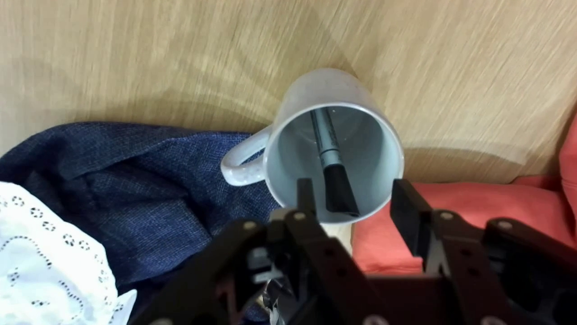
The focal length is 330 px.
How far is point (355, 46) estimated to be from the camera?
0.29 metres

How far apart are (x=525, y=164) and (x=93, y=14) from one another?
0.44 metres

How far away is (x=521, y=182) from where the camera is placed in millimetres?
346

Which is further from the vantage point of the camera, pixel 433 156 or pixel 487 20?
pixel 433 156

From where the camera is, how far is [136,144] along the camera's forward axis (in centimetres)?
30.0

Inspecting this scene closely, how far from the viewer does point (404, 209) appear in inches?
5.87

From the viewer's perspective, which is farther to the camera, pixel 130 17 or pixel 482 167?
pixel 482 167

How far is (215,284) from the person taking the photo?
0.295 ft

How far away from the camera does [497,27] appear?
0.939ft

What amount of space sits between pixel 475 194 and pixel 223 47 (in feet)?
0.89

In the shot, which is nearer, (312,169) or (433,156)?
(312,169)

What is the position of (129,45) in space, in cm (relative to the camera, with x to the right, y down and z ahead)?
(-14.5, -10.5, 29.6)

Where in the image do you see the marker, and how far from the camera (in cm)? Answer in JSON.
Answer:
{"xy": [339, 187], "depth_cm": 24.9}

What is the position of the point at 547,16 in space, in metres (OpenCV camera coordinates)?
(0.217, -0.124, 0.281)

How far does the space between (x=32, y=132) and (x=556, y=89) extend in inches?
20.23

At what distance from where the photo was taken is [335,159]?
10.29 inches

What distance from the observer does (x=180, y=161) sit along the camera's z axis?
0.34 m
